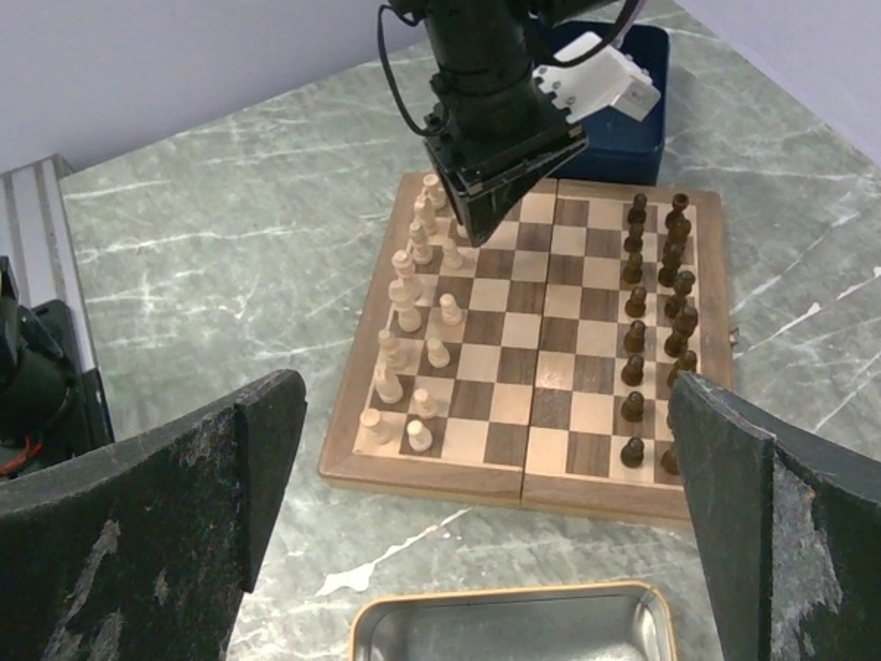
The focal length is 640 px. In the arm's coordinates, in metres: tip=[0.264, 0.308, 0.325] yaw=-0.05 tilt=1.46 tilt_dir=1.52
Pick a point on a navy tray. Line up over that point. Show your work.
Navy tray: at (620, 159)
Going straight down, the gripper lands at: (514, 593)
Offset right in the image ≈ 0.094 m
Offset up in the image ≈ 0.351 m
Image right, in the arm's axes = (cos(yaw), sin(yaw)) = (cos(-0.05), sin(-0.05)) = (0.999, -0.050)
Image up, in the arm's axes = (-sin(yaw), cos(yaw)) = (0.050, 0.999)
Move = offset right * image right + offset up * image up = 0.094 * (0.999, -0.050) + 0.351 * (0.050, 0.999) = (0.111, 0.346) m
New position = tip + move = (0.264, 0.308) + (0.111, 0.346) = (0.375, 0.654) m
Distance to move = sqrt(0.111^2 + 0.346^2) = 0.363 m
Lined up before moving (within 0.02 m)? 0.363 >= 0.02, so no
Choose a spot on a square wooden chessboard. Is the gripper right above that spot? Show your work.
Square wooden chessboard: at (526, 425)
Going straight down, the gripper lands at: (514, 593)
Offset right in the image ≈ 0.008 m
Offset up in the image ≈ 0.113 m
Image right, in the arm's axes = (cos(yaw), sin(yaw)) = (cos(-0.05), sin(-0.05)) = (0.999, -0.050)
Image up, in the arm's axes = (-sin(yaw), cos(yaw)) = (0.050, 0.999)
Move = offset right * image right + offset up * image up = 0.008 * (0.999, -0.050) + 0.113 * (0.050, 0.999) = (0.014, 0.112) m
New position = tip + move = (0.264, 0.308) + (0.014, 0.112) = (0.278, 0.420) m
Distance to move = sqrt(0.014^2 + 0.112^2) = 0.113 m
Lined up (within 0.02 m)? 0.113 >= 0.02, so no
